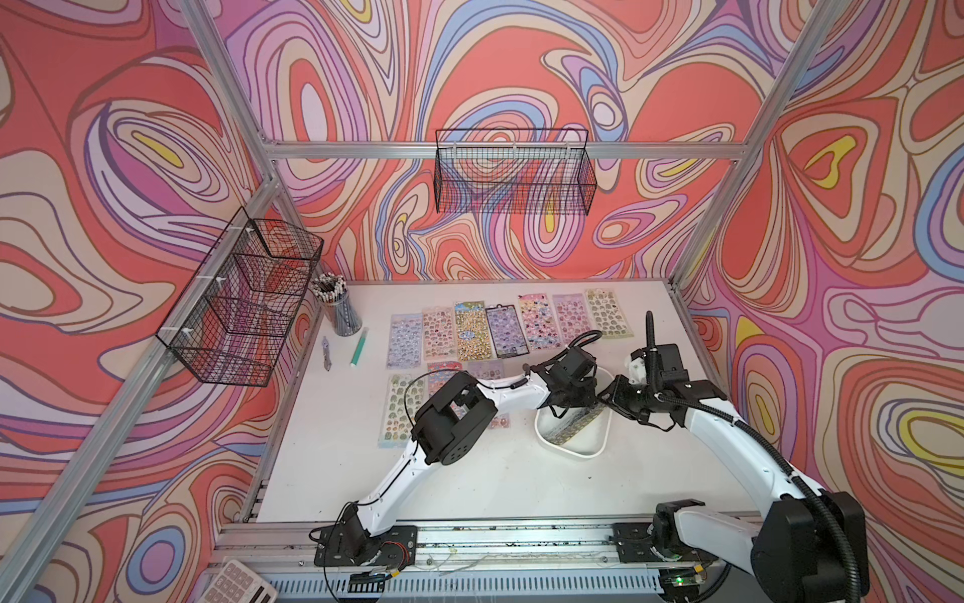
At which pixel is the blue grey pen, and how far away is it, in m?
(325, 344), 1.054 m
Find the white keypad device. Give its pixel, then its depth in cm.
(233, 583), 69.3 cm
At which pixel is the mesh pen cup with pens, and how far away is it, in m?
(331, 291), 0.956 m
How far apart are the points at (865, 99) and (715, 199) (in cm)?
38.1
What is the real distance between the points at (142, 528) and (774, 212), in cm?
137.0
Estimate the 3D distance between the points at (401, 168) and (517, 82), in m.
0.354
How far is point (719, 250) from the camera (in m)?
1.051
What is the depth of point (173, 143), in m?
0.664
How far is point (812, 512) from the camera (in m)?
0.402
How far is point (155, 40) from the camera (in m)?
0.628
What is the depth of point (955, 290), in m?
0.524
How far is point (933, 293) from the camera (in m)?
0.548
